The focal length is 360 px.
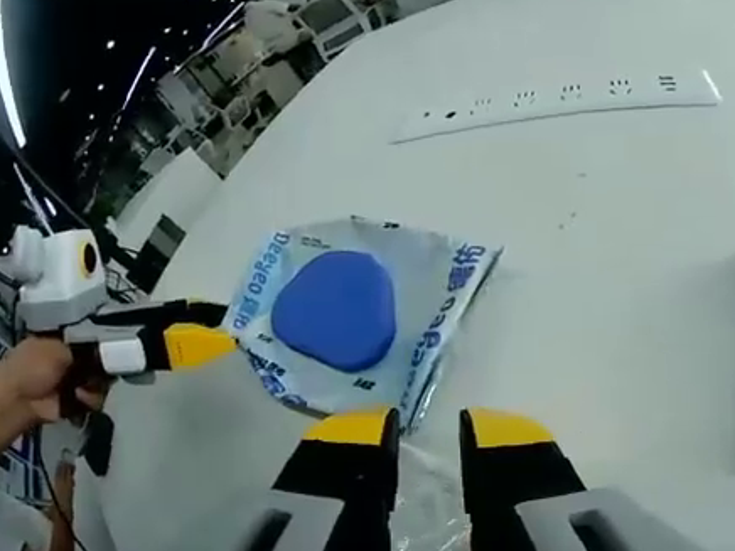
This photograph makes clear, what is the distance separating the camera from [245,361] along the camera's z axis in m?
0.29

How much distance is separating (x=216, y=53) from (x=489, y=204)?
5.06 meters

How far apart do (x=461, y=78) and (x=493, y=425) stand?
0.39 m

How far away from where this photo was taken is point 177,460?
271 millimetres

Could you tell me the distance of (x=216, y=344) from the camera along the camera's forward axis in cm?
22.5

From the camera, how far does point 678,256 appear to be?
0.420ft

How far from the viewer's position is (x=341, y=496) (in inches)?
2.68

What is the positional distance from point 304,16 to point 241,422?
9.837 ft

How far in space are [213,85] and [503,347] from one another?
510.3 cm

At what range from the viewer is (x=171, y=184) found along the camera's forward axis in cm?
171.0

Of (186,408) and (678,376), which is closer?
(678,376)

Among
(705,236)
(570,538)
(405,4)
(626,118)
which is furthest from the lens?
(405,4)

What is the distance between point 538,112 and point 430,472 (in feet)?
0.91

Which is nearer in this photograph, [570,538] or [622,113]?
[570,538]

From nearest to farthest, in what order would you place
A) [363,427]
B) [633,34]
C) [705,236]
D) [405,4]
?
1. [363,427]
2. [705,236]
3. [633,34]
4. [405,4]

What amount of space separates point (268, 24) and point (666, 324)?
3385 millimetres

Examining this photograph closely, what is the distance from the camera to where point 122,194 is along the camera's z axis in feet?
13.44

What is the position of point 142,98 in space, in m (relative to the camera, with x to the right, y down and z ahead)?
(-3.499, -2.501, 4.069)

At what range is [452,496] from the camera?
0.14 meters

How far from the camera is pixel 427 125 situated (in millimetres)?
333

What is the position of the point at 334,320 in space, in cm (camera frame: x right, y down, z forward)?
(-2.1, 2.9, 22.3)

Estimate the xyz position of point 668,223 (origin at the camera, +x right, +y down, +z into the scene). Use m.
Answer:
(0.160, -0.026, 0.139)
